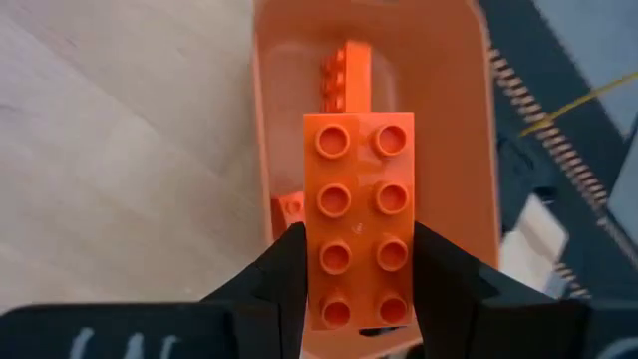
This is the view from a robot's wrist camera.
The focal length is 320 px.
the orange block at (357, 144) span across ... 3.1 cm.
